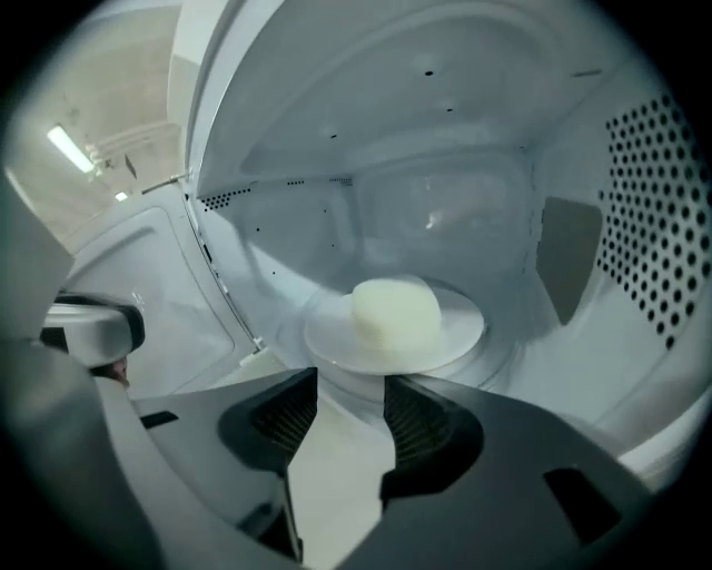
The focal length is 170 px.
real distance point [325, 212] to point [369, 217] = 0.090 m.
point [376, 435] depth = 0.119 m.
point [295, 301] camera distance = 0.239 m.
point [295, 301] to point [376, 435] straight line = 0.195 m.
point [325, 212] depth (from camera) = 0.273 m.
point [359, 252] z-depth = 0.341 m.
